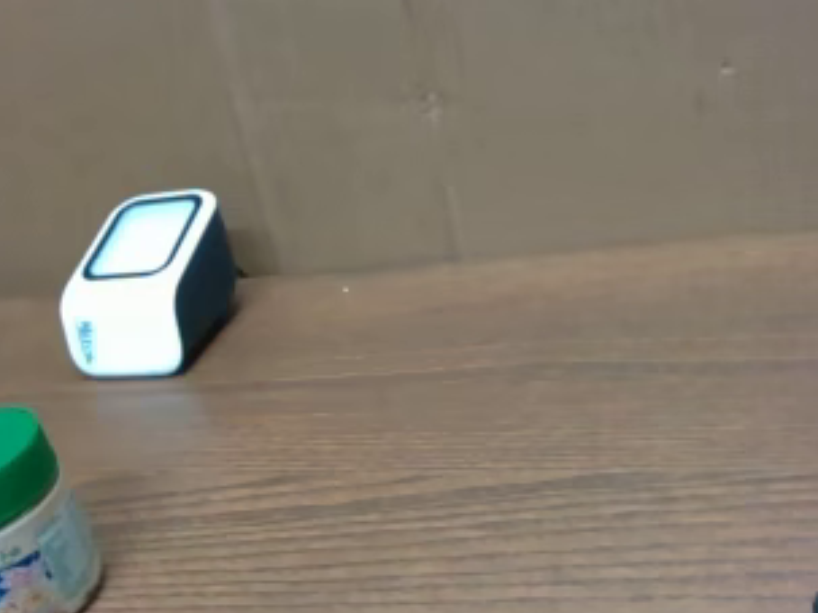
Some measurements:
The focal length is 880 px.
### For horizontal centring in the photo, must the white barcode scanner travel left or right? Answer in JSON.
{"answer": "right"}

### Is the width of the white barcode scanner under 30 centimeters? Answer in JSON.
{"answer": true}

